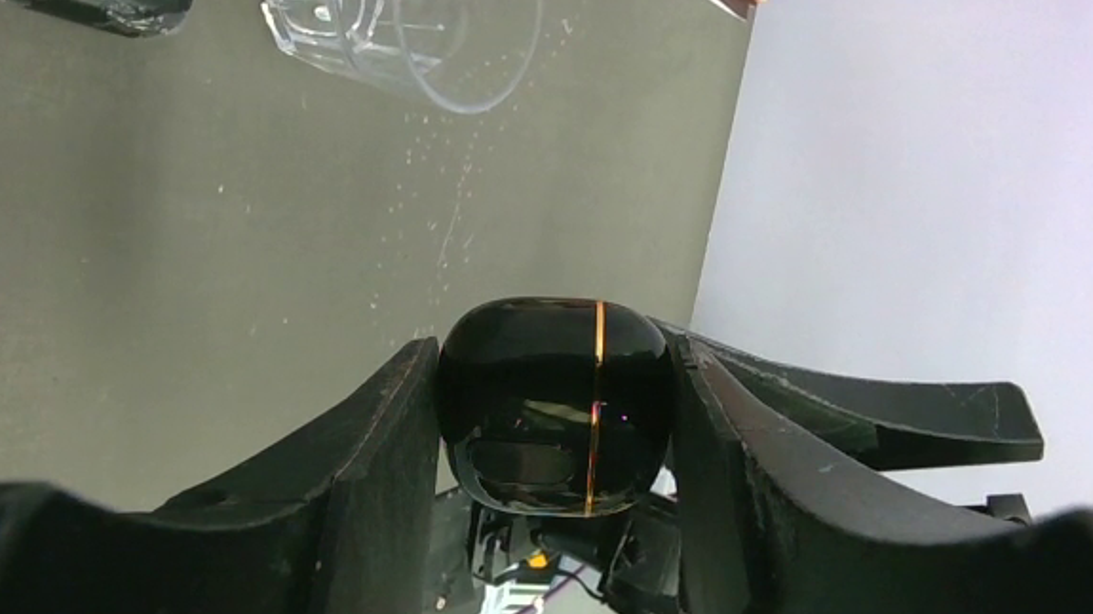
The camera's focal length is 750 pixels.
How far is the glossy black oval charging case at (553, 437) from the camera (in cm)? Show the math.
Real span ≈ 4.2 cm
Opposite edges: (550, 515), (560, 300)
Apparent span = √((560 − 550)² + (515 − 300)²) = 215 px
Distance = focal length × real span ÷ apparent span = 750 × 4.2 ÷ 215 = 14.7 cm
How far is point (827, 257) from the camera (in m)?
0.762
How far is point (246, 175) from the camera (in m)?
0.315
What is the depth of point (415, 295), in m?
0.422
